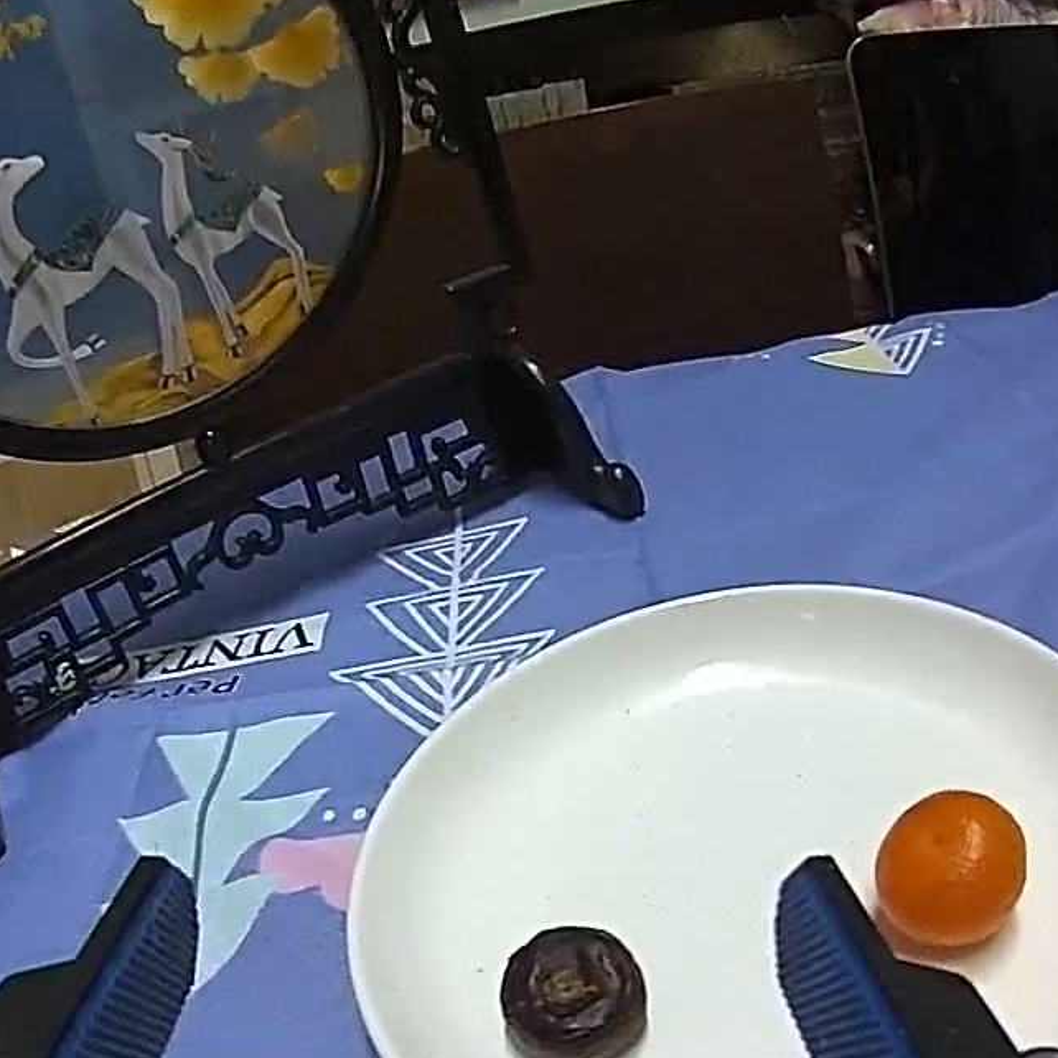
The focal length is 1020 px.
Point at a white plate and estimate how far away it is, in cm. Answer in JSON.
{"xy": [763, 691], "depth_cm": 37.3}
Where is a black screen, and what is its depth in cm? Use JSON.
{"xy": [88, 147], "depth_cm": 41.0}
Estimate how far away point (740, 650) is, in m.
0.38
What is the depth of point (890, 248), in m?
1.08
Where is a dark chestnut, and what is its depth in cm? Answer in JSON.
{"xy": [574, 999], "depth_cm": 25.9}
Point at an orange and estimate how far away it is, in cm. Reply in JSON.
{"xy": [953, 867], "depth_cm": 24.8}
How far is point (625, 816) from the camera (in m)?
0.34
